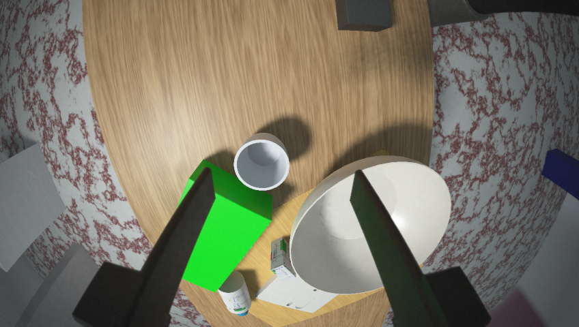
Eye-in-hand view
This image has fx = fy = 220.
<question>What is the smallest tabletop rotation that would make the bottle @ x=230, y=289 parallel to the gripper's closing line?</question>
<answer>86 degrees</answer>
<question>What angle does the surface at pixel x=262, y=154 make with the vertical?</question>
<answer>90 degrees</answer>
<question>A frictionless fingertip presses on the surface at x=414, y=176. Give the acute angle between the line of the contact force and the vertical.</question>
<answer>52 degrees</answer>
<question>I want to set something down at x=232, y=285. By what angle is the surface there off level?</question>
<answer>90 degrees</answer>
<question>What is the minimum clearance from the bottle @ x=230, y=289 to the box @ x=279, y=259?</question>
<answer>3.6 inches</answer>
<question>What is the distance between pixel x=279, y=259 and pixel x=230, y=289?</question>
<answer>5.3 inches</answer>
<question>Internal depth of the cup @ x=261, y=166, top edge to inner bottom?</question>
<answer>2.1 inches</answer>
